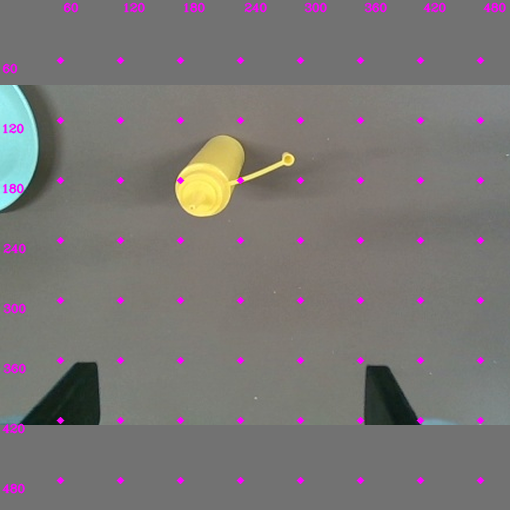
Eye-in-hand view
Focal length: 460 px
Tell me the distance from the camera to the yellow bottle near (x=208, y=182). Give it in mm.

378

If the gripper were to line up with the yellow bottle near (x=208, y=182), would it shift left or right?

left

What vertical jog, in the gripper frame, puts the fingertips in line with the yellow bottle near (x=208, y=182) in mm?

up 58

